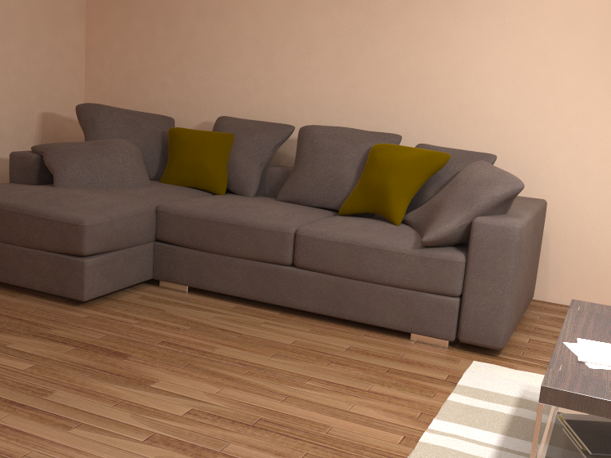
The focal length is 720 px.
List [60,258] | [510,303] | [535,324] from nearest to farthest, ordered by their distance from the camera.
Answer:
[510,303] < [60,258] < [535,324]

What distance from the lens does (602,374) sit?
2249 millimetres

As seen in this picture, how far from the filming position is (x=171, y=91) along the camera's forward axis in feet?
20.4

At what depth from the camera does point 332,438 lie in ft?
9.47

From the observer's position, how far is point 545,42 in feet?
16.1

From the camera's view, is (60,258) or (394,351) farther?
(60,258)

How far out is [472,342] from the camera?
3949 millimetres

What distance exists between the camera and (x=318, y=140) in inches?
199

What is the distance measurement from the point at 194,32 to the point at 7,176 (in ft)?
6.33

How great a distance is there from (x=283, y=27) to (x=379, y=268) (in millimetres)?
2491

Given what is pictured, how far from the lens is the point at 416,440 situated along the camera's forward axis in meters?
2.92

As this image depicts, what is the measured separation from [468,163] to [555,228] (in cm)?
98

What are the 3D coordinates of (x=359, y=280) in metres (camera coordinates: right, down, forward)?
(0.31, 0.30, 4.17)

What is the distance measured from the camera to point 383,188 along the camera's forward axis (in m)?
4.51

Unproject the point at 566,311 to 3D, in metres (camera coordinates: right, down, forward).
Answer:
(1.80, 0.57, 4.95)

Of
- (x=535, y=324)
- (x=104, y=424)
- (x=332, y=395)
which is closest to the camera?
(x=104, y=424)

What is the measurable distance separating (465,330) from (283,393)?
3.94 ft

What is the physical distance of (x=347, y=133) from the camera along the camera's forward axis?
5.08 m

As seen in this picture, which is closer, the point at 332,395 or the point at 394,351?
the point at 332,395

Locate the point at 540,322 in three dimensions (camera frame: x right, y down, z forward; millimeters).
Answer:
(1518, 607, 4643)

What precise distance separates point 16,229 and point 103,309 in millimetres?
710

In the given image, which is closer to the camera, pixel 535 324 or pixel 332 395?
pixel 332 395

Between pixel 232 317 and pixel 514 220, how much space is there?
1711mm
